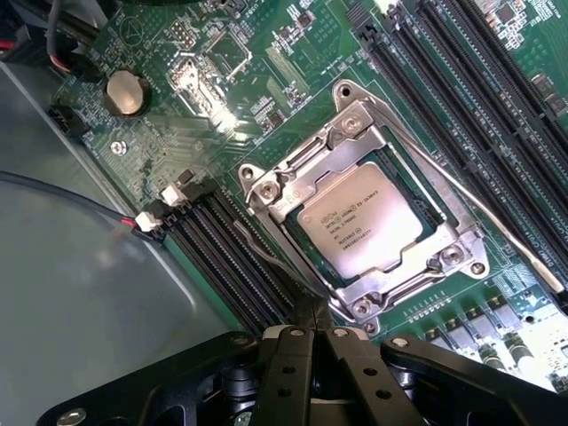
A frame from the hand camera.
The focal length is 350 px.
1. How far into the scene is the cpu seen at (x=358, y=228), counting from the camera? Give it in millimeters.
Roughly 152 millimeters.
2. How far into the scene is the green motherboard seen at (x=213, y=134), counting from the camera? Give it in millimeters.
Roughly 165 millimeters.
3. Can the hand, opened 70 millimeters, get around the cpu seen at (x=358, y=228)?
Yes.
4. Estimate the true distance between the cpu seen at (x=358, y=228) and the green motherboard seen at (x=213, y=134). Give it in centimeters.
Best guess: 8.0 centimeters.
